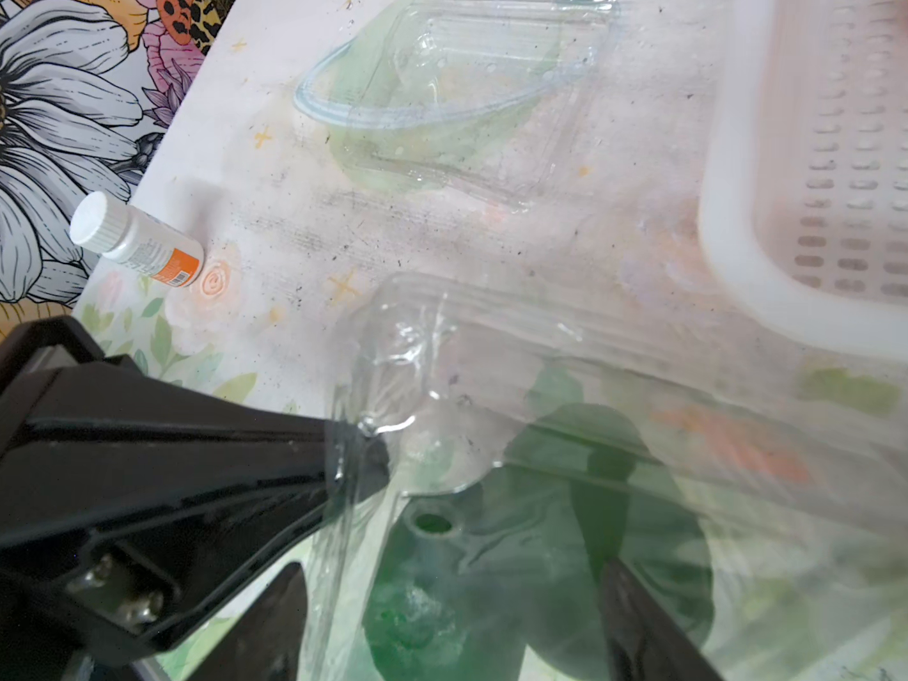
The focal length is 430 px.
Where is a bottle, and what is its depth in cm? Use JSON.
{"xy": [112, 229], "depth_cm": 30.8}
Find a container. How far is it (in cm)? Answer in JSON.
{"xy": [888, 211], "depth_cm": 19.7}
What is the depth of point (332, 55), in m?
0.38
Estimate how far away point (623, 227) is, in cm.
24.5
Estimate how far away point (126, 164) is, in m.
0.49
